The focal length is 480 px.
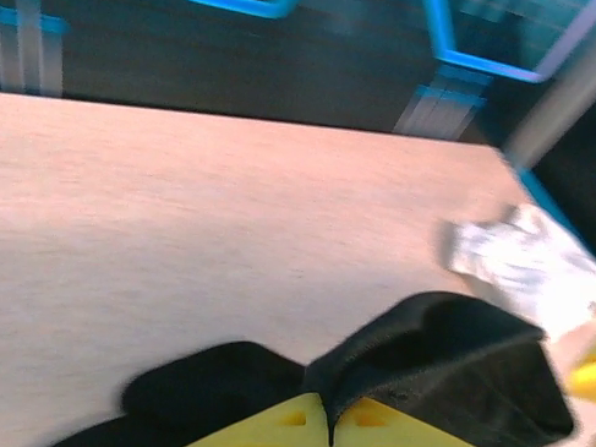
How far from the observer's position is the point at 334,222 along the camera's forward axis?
590 mm

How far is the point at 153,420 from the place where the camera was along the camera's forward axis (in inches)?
13.64

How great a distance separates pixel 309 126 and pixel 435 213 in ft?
0.73

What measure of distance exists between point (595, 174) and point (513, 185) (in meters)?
0.13

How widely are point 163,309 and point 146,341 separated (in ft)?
0.11

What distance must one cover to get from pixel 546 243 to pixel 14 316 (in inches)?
25.16

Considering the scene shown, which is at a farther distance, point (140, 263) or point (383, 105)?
point (383, 105)

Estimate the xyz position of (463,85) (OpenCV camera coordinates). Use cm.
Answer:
(25.9, -21.6, 74.0)

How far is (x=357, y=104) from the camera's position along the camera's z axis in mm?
709

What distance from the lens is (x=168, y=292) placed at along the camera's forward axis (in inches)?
17.60

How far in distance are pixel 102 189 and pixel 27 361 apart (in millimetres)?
194

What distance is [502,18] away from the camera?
66.2cm

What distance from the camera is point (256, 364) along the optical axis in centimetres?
40.3

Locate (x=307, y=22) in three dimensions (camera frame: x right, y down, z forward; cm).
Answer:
(1.2, -24.2, 58.6)

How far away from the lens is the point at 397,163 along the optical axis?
72.6cm

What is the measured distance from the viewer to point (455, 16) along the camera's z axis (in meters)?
0.64

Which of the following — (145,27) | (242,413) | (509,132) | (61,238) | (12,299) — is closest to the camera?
(242,413)

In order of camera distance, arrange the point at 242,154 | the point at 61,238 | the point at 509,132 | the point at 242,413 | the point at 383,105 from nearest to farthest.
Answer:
the point at 242,413 < the point at 61,238 < the point at 242,154 < the point at 383,105 < the point at 509,132

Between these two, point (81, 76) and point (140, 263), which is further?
point (81, 76)

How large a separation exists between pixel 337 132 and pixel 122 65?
309 millimetres

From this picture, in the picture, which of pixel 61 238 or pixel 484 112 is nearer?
pixel 61 238

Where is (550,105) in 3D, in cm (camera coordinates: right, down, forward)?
(44.5, -20.7, 82.1)

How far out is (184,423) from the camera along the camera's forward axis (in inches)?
13.51
